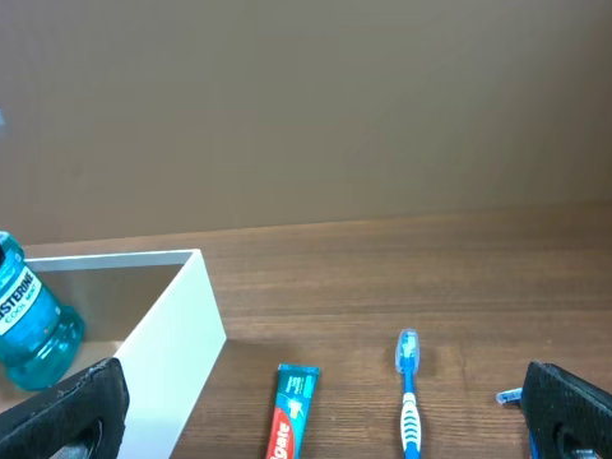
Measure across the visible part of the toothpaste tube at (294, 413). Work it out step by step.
Actual size ≈ 2.5 cm
Edges: (274, 410), (308, 415)
Size in pixels = √((308 - 274)² + (415 - 410)²) = 34 px
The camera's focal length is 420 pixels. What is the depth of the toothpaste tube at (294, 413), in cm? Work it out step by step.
Depth = focal length × actual size / size in pixels = 420 × 2.5 / 34 = 30.9 cm
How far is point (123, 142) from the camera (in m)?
0.60
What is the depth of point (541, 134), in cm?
55.2
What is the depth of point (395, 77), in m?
0.53
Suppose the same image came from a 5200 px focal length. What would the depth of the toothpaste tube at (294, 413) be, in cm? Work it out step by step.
Depth = focal length × actual size / size in pixels = 5200 × 2.5 / 34 = 382.4 cm
